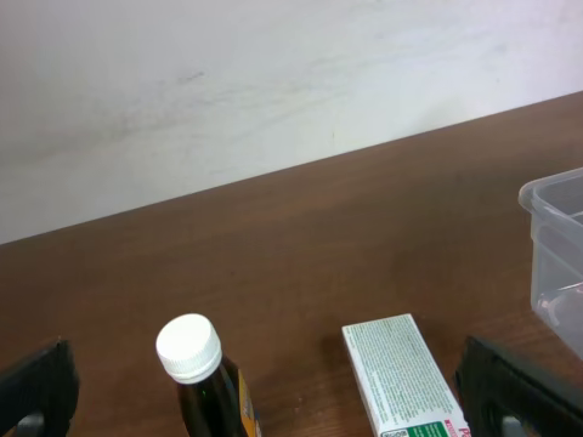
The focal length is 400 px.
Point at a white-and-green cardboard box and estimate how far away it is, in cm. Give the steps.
Position in the image: (408, 399)
Opposite edges: (362, 396), (439, 370)
Size in the image = √((439 - 362)² + (396 - 370)²) = 81 px
Physical size ≈ 5.1 cm
Distance from the camera = focal length × physical size / size in the image = 400 × 5.1 / 81 = 25.2 cm
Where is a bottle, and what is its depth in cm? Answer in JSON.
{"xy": [216, 407], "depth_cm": 18.6}
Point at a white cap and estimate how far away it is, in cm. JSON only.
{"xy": [187, 340], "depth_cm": 17.3}
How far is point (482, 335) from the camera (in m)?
0.290
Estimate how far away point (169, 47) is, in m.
0.546
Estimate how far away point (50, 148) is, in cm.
59.5
